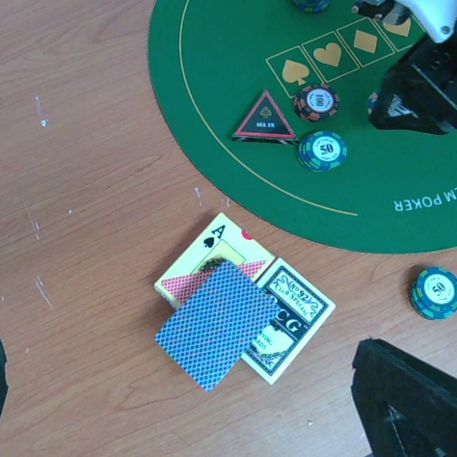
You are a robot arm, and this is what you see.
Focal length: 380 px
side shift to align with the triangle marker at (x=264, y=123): right by 3.4 in
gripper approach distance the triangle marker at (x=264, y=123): 12.7 in
